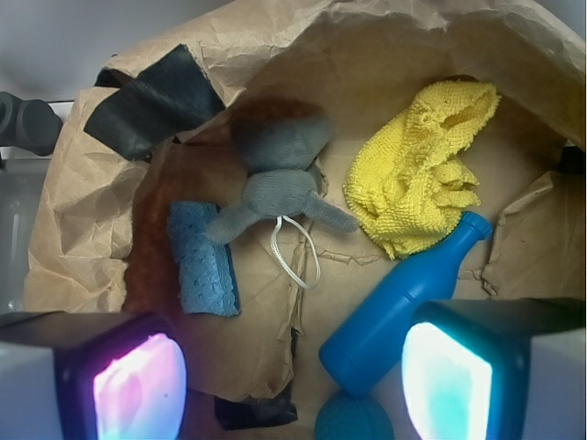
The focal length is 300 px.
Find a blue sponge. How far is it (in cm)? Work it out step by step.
Location: (206, 274)
Edges: (191, 202), (212, 313)
Size in the image = √((212 − 191)² + (313 − 202)²) = 113 px
True size ≈ 6.3 cm
Depth = focal length × true size / size in the image = 300 × 6.3 / 113 = 16.7 cm
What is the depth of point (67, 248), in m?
0.090
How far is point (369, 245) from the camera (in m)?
0.175
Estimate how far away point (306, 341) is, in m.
0.176
